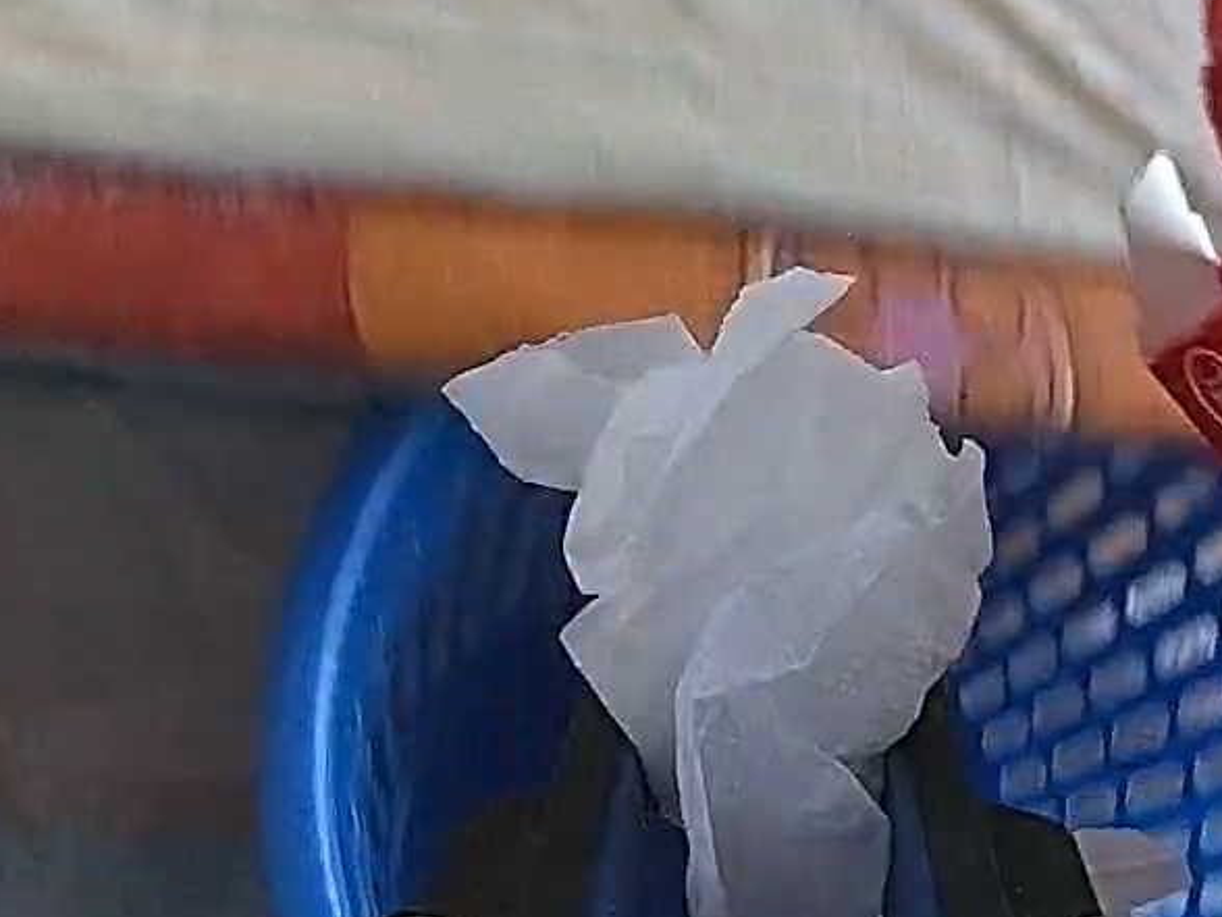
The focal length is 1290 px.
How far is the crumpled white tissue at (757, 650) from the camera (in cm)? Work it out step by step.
Physical span ≈ 3.4 cm
Endpoints: (607, 713), (991, 554)
Span in the image = √((991 - 607)² + (713 - 554)²) = 416 px
Distance from the camera = focal length × physical span / span in the image = 1290 × 3.4 / 416 = 10.5 cm
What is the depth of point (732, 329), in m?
0.118
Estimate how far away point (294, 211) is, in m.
0.161
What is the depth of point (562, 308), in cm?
16.9
